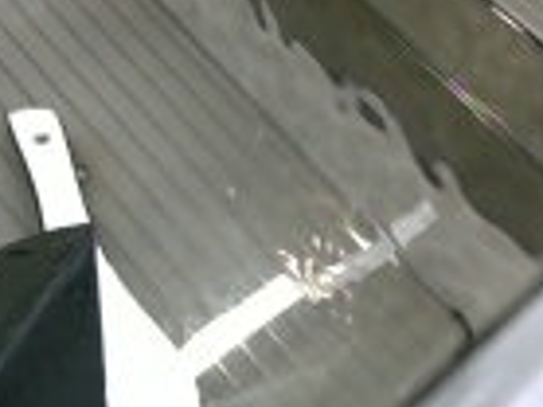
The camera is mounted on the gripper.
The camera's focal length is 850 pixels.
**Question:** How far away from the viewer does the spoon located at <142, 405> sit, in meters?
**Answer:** 0.229

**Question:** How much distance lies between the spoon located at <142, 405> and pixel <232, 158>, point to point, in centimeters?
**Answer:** 10.6

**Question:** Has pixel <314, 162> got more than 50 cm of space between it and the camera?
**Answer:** No

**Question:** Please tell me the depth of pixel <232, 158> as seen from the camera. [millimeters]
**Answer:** 306

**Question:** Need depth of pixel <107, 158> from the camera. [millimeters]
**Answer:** 294

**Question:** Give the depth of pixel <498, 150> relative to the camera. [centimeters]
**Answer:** 24.1

